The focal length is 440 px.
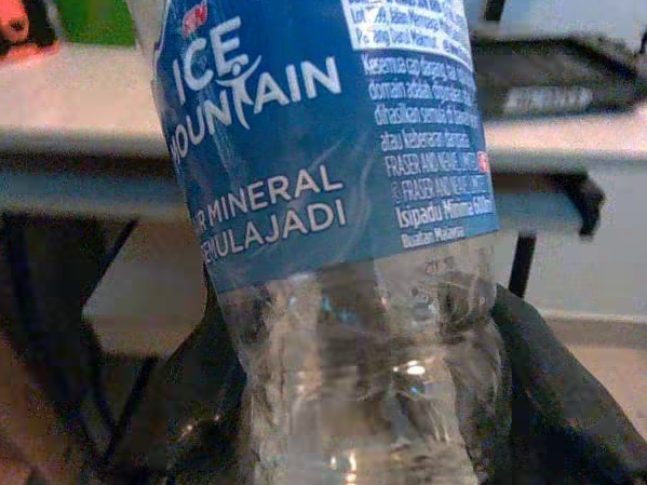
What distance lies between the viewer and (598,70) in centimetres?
30.9

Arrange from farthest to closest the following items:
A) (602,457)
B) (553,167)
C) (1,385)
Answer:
(1,385) → (553,167) → (602,457)

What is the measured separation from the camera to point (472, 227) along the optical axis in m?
0.065

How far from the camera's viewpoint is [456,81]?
0.066 metres

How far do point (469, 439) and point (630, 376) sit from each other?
1099 millimetres

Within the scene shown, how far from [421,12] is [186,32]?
33mm

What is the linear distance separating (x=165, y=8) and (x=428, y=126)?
41mm

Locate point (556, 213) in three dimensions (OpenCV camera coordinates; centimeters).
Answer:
(17.8, -2.2, 33.3)

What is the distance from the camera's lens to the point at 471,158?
6.7cm

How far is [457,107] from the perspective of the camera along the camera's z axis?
2.58 inches

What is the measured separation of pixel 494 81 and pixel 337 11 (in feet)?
0.872

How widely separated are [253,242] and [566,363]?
49 millimetres

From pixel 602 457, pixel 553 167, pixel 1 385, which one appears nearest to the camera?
pixel 602 457

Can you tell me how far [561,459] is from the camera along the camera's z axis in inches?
2.30

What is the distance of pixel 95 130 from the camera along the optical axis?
27.1 centimetres

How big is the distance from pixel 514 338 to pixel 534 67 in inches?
11.84

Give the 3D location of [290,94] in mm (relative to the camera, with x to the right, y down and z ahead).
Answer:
(-4, -19, 57)

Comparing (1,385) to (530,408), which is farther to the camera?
(1,385)

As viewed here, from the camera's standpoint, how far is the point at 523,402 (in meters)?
0.063

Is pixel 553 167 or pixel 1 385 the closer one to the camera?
pixel 553 167

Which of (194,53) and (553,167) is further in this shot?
(553,167)

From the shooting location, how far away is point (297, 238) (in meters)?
0.058

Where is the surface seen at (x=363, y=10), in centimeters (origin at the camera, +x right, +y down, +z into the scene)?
(0.5, -3.1, 5.8)
